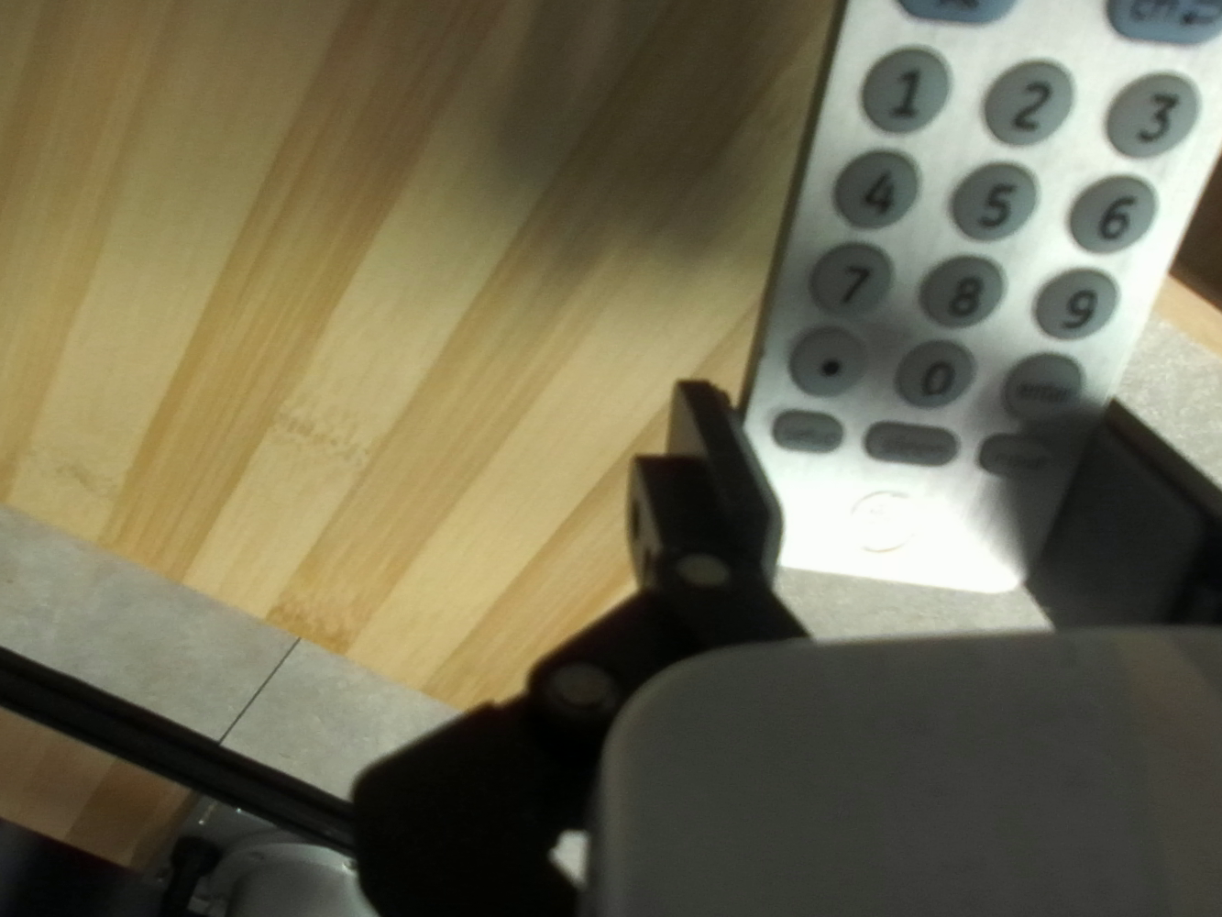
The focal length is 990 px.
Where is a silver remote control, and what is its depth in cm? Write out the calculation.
Position in the image: (941, 321)
Opposite edges: (800, 181), (1164, 275)
Span in the image = √((1164 - 800)² + (275 - 181)²) = 376 px
Real span ≈ 4.8 cm
Depth = focal length × real span / span in the image = 990 × 4.8 / 376 = 12.6 cm
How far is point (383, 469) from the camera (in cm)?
21.6
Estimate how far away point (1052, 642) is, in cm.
8.2
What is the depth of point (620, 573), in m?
0.22
